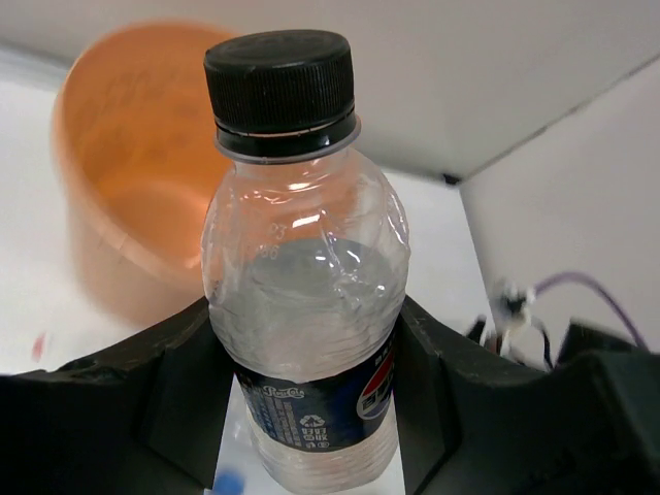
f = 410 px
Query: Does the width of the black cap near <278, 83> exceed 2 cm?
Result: Yes
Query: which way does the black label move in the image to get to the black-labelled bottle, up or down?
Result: up
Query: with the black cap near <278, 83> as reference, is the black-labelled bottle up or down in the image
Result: down
